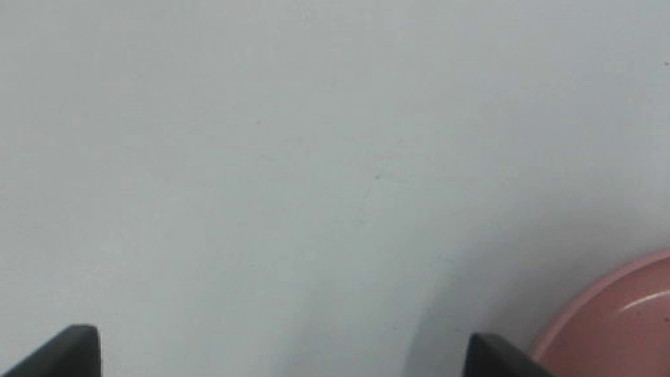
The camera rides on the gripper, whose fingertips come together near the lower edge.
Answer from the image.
> What lateral offset do the fingertips have to make up to be aligned with the pink plate at (635, 334) (centimeters)?
14.3 to the right
> how much further forward from the jaw tips to the pink plate at (635, 334)
(Unit: centimeters) Leave out the unit.
12.8
